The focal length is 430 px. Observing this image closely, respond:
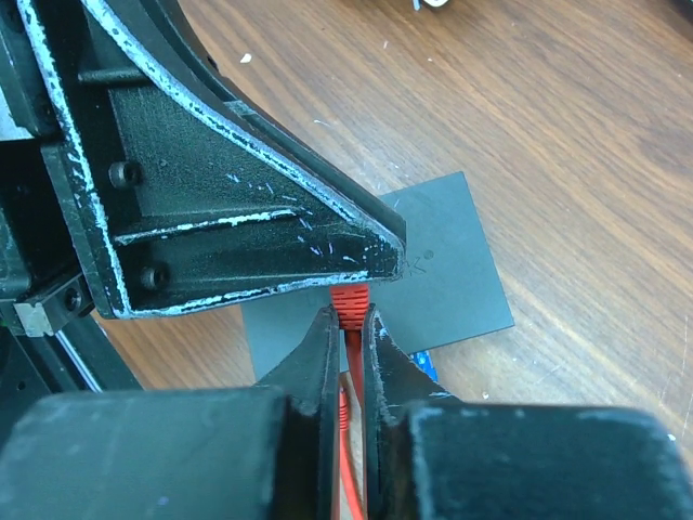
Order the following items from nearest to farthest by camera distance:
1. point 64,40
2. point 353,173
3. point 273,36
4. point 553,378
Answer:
point 64,40
point 553,378
point 353,173
point 273,36

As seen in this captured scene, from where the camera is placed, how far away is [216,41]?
1.102 ft

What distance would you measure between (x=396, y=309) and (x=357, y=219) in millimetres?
143

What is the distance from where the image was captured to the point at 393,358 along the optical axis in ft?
0.334

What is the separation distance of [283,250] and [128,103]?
0.053 m

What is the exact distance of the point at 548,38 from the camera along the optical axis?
295 millimetres

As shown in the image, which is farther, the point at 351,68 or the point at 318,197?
the point at 351,68

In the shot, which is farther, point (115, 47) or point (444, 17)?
point (444, 17)

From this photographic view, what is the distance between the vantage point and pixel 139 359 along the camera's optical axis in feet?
0.988

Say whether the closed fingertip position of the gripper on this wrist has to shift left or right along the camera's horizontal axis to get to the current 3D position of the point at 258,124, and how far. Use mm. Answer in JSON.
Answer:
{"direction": "left", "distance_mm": 26}

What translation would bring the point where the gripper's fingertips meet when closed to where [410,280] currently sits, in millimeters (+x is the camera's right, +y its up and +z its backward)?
(35, 10, -107)

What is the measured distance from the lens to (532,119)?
28.8cm

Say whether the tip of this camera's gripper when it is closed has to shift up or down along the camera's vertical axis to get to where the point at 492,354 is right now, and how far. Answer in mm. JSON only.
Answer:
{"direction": "down", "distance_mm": 37}

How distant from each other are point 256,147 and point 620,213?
0.253 meters

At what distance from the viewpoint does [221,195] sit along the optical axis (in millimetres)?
114

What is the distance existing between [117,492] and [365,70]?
0.326 m

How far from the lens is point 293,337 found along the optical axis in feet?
0.858

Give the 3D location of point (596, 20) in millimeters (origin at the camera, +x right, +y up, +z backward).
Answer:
(167, 172, -293)

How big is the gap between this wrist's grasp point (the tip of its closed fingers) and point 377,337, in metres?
0.033

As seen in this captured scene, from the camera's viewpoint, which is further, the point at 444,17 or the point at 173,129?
the point at 444,17

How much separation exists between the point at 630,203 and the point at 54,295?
30.3 centimetres

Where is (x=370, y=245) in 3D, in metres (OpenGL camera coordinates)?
(0.004, 0.006, -0.123)

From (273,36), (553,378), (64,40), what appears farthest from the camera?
(273,36)

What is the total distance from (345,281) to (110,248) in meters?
0.063

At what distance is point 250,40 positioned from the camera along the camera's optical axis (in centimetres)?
33.1

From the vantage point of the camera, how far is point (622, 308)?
0.259 meters

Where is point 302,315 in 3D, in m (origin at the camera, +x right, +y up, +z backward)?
(-0.032, -0.030, -0.263)
